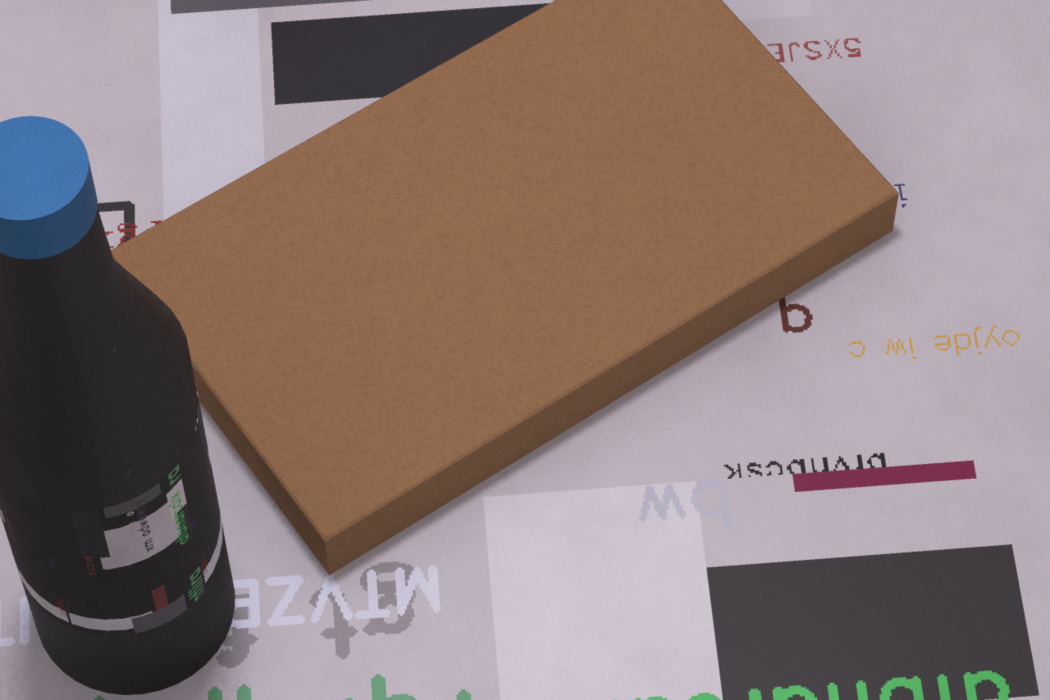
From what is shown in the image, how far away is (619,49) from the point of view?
1.025m

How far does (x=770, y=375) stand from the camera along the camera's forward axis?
3.244 feet

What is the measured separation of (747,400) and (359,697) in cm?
15.5

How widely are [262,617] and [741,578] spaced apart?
14.4 cm

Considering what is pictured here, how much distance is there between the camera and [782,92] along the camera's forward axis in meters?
1.016

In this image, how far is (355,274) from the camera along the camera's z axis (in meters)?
0.981

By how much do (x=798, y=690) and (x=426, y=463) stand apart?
0.129m

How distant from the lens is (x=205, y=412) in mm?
983

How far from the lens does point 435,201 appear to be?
995 mm

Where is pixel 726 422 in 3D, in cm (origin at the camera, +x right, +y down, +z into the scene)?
(6.2, 2.2, 98.0)

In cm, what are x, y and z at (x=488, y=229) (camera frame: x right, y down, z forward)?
(-1.1, -3.8, 99.0)

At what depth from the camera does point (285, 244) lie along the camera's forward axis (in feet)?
3.239

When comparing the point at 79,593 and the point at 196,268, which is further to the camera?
the point at 196,268

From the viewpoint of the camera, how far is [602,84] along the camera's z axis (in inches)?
40.09

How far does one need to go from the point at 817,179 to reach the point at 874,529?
115mm

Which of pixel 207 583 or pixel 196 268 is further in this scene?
pixel 196 268

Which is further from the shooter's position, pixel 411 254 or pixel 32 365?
pixel 411 254

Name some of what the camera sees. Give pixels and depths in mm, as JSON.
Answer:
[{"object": "box", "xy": [501, 255], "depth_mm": 985}]
